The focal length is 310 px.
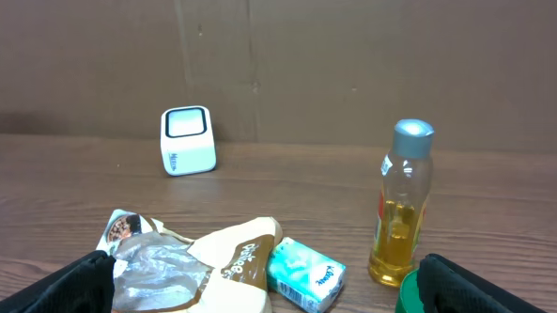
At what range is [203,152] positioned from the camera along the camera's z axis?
521mm

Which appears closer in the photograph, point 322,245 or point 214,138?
point 322,245

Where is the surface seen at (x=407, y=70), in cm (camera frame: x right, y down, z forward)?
(22.7, -15.2, 53.8)

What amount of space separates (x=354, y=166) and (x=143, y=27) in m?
0.488

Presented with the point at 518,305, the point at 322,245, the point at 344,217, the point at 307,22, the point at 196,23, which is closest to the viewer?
the point at 518,305

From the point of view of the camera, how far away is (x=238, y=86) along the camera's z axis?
611mm

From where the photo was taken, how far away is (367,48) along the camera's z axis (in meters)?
0.534

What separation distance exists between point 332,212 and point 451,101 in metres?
0.320

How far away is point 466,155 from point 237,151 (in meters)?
0.434

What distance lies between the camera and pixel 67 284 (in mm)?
73

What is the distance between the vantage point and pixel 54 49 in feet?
2.151

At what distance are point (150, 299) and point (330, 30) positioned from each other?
0.482 meters

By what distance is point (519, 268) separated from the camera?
0.323 meters

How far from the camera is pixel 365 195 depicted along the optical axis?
1.505 ft

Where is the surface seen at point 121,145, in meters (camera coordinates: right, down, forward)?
(-0.352, -0.025, 0.675)

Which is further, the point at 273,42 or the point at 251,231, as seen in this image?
the point at 273,42

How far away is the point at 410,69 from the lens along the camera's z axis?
53.6 centimetres

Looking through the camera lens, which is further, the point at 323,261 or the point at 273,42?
the point at 273,42

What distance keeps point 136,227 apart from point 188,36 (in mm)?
396

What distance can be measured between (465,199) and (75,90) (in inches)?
31.96

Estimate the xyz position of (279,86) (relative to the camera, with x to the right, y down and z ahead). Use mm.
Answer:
(2, -135, 595)

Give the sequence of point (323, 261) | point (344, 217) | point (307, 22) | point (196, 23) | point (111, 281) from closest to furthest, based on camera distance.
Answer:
point (111, 281) < point (323, 261) < point (344, 217) < point (307, 22) < point (196, 23)

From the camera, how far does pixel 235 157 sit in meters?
0.595
